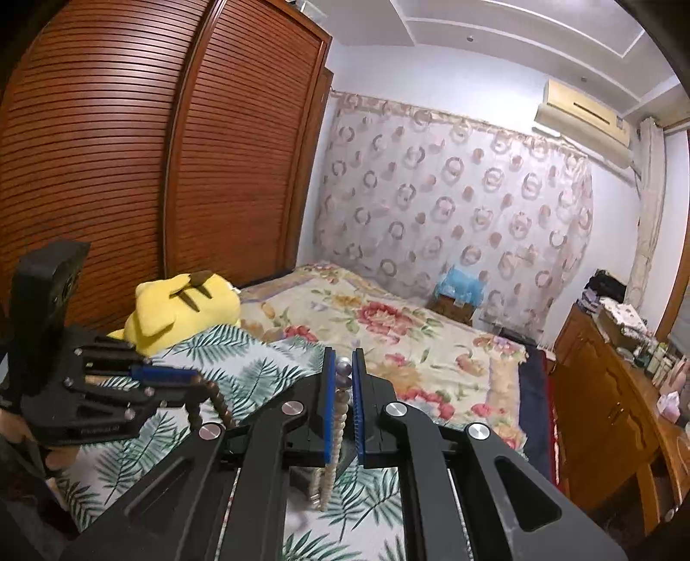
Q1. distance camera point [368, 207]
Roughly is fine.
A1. About 215 cm.

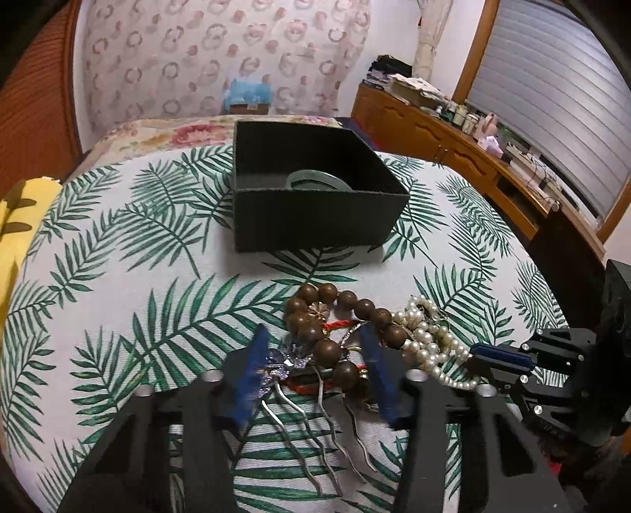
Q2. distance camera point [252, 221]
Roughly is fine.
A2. About 15 cm.

